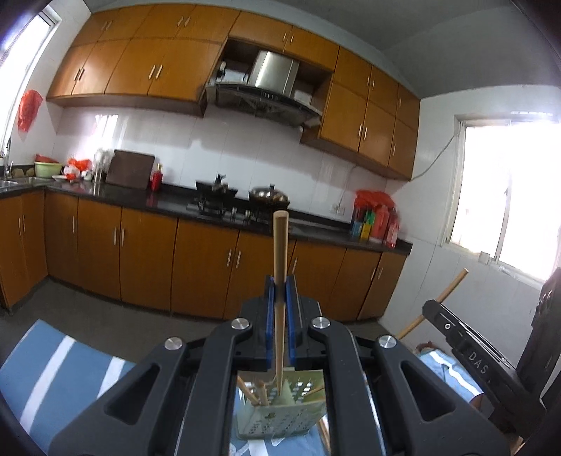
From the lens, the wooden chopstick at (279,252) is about 0.10 m away.
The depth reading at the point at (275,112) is 1.45 m.
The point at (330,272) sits 1.49 m from the camera.
